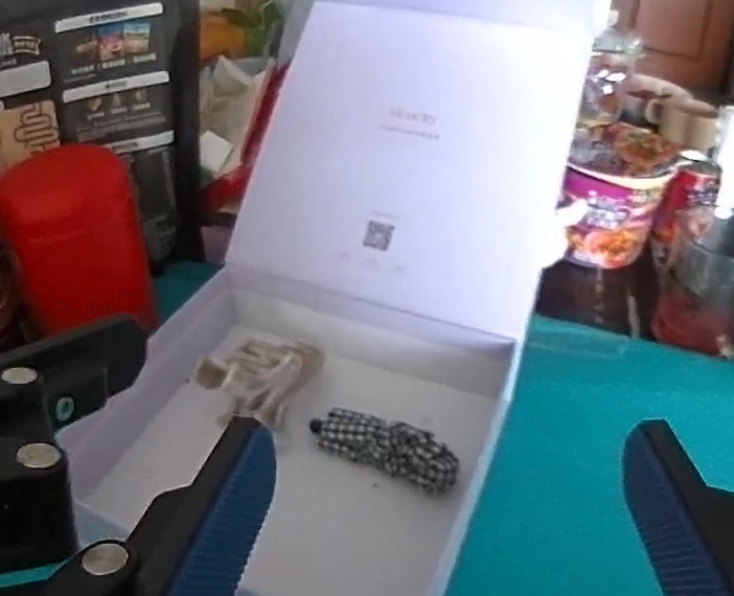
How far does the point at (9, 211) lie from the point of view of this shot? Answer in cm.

36

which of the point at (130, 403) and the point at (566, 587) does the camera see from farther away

point at (130, 403)

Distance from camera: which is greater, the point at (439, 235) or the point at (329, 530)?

point at (439, 235)

